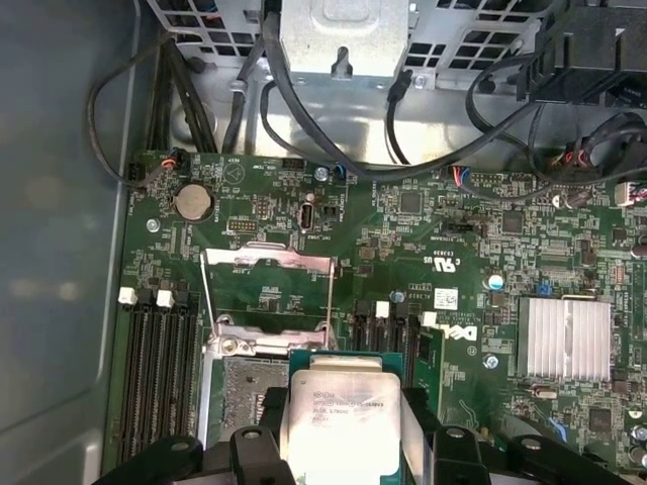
Seen from the camera, the finned heat sink lies at a depth of 20.9 centimeters.
To fit around the finned heat sink, the fingers should spread 4.6 centimeters.
A string stretched from the cpu cover at x=267, y=258 to the finned heat sink at x=562, y=337 would measure 16.4 centimeters.
The camera is separated from the cpu cover by 22.7 centimeters.
